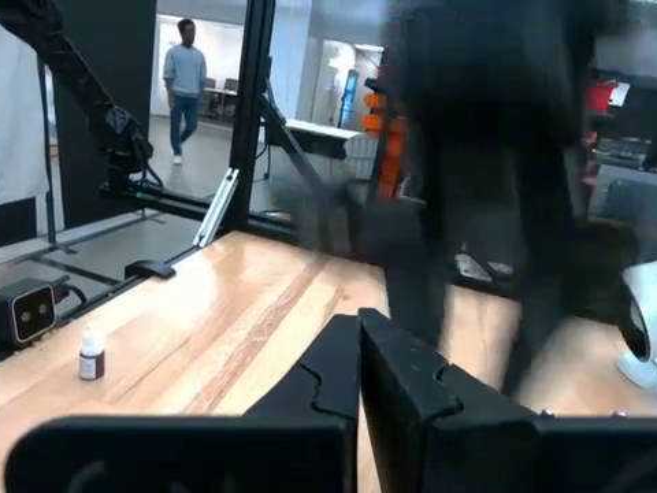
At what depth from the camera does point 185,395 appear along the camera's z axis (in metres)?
0.37

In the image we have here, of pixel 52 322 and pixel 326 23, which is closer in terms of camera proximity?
pixel 52 322

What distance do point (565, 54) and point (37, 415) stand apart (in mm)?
382

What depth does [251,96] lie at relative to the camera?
0.71 metres

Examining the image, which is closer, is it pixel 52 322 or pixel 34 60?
pixel 52 322

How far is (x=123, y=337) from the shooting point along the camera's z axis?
42.8 centimetres

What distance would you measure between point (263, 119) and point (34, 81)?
220.1cm

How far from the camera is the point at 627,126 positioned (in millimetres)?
3622

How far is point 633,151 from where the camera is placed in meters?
3.66

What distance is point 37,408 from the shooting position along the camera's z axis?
0.32 m

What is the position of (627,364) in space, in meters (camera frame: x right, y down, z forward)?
(0.359, 0.142, 0.542)

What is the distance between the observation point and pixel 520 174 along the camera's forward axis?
0.15 m

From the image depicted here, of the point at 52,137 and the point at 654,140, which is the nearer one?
the point at 52,137

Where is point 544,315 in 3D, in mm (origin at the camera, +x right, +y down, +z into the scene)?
(67, 22, 140)

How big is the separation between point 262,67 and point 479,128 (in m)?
0.63

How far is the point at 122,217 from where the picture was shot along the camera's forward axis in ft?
10.19

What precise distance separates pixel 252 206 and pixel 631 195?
1887mm

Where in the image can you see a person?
(185, 82)
